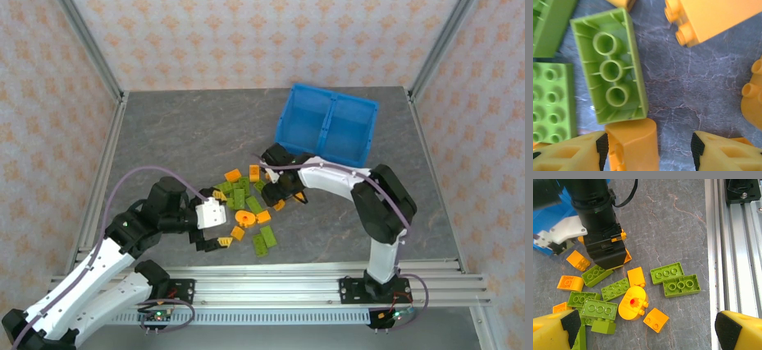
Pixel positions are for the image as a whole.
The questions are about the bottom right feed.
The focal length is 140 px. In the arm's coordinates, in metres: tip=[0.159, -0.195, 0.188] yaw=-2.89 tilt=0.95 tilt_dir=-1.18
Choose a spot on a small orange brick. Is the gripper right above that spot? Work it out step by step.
Small orange brick: pixel (656, 320)
Going straight down, the gripper lands at: (668, 329)
Offset right in the image ~ -0.018 m
Offset up in the image ~ 0.013 m
Image right, in the arm's axes = (cos(yaw), sin(yaw)) = (cos(-2.89), sin(-2.89)) = (-0.969, -0.249)
Image up, in the arm's axes = (-sin(yaw), cos(yaw)) = (0.249, -0.969)
Move = offset right * image right + offset up * image up = -0.018 * (-0.969, -0.249) + 0.013 * (0.249, -0.969) = (0.021, -0.008) m
Goal = tip + move = (0.159, -0.195) + (0.021, -0.008) = (0.180, -0.203) m
Distance to move = sqrt(0.021**2 + (-0.008)**2) = 0.022 m
Lined up (within 0.02 m)? 0.022 >= 0.02, so no
